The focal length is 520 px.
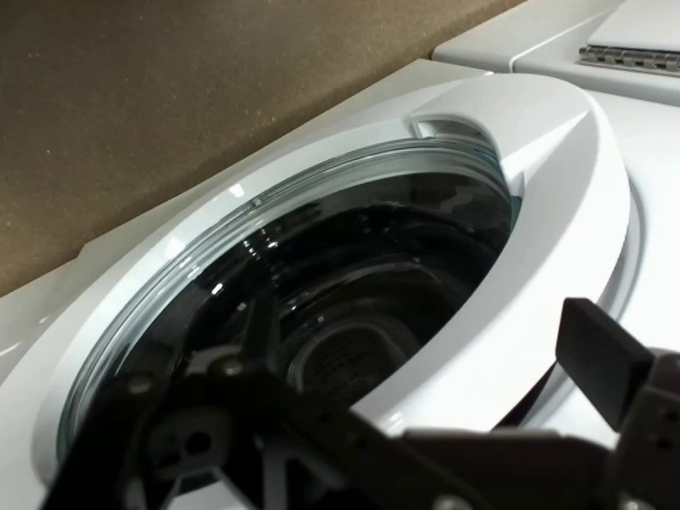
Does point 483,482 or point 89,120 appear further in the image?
point 89,120

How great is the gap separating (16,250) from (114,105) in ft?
1.014

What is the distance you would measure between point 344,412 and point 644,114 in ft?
1.437

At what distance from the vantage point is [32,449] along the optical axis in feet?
1.137

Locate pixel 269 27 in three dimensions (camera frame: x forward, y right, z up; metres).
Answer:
(0.810, -0.111, 0.355)

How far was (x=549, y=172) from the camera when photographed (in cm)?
29.4

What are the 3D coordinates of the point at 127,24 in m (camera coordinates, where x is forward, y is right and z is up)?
(0.770, -0.318, 0.346)

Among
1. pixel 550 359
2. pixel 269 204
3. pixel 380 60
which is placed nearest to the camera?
pixel 550 359

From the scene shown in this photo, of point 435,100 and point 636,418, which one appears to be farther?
point 435,100

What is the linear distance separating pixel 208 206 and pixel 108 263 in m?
0.284

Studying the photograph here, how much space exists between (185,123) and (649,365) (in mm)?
826

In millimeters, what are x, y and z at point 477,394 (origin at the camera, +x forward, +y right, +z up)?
(216, 56, -57)

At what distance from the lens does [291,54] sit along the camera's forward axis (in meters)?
0.832

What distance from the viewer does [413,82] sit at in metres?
0.795

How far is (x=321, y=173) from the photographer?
541mm

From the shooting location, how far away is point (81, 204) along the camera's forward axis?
86.2 centimetres

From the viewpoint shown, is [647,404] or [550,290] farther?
[550,290]

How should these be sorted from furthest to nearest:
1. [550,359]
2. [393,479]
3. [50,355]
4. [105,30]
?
[105,30] → [50,355] → [550,359] → [393,479]

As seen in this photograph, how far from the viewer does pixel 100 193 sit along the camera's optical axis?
862 mm

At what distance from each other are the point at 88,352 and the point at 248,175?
23.2 centimetres

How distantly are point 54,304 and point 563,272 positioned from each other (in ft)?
2.244

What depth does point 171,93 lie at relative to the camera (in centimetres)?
82.0

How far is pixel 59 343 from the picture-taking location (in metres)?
0.453
